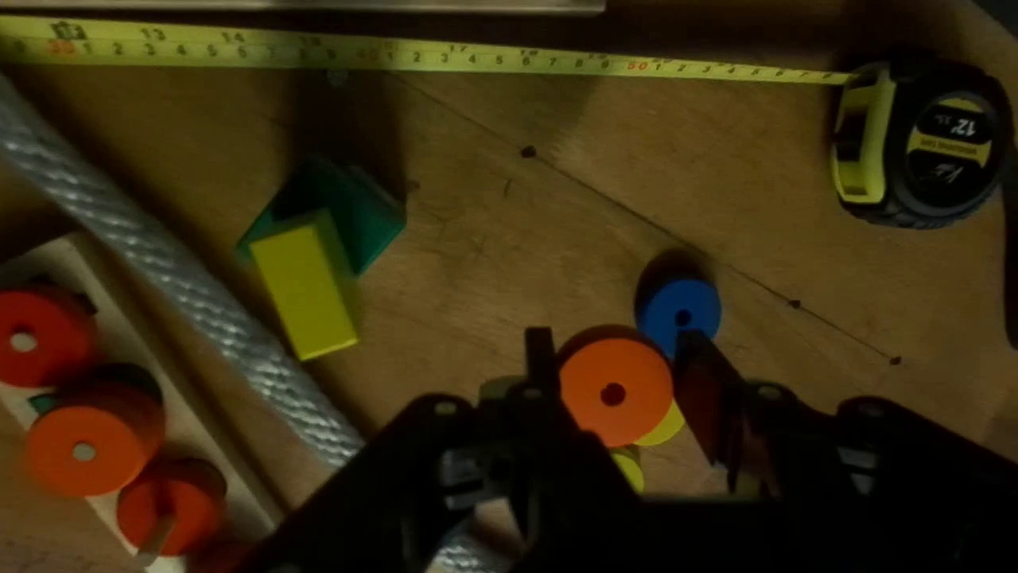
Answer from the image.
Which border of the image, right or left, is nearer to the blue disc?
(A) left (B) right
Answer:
B
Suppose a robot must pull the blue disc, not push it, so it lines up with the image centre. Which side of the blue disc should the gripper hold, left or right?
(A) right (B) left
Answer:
B
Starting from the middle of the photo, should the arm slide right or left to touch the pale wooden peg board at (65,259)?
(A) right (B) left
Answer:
B
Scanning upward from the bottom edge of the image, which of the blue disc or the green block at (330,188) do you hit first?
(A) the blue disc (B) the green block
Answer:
A
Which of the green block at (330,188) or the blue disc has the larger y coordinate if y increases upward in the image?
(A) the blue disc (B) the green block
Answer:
B
